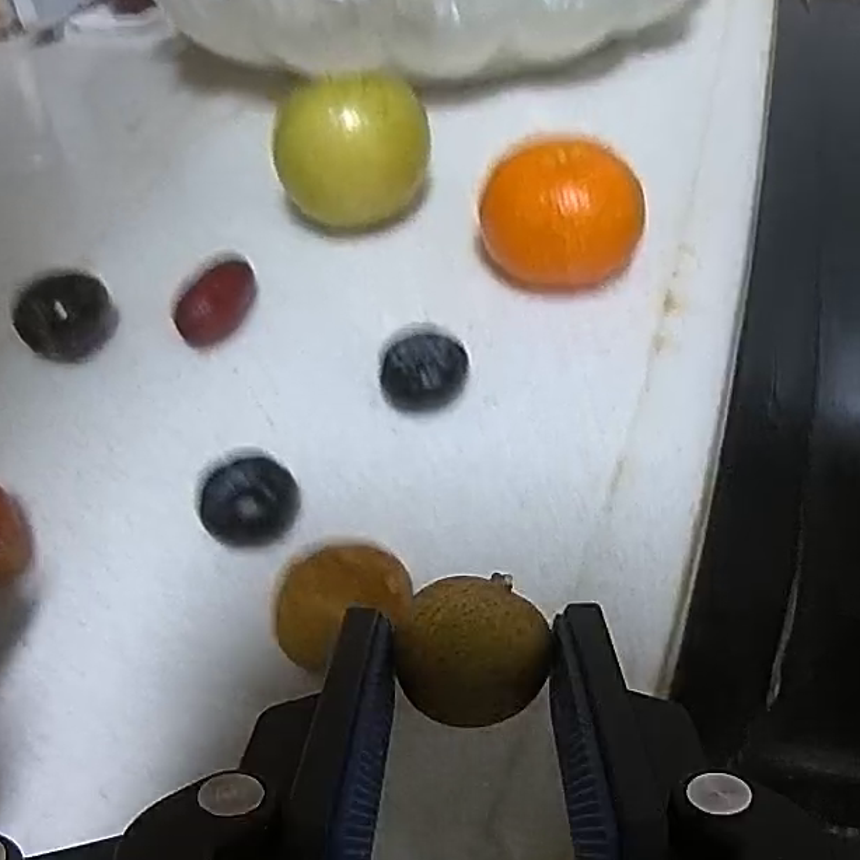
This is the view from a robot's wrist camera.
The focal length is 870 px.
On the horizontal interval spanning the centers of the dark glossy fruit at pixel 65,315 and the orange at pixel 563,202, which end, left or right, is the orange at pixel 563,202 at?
Right.

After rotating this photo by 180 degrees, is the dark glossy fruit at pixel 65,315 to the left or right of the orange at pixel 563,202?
Right.

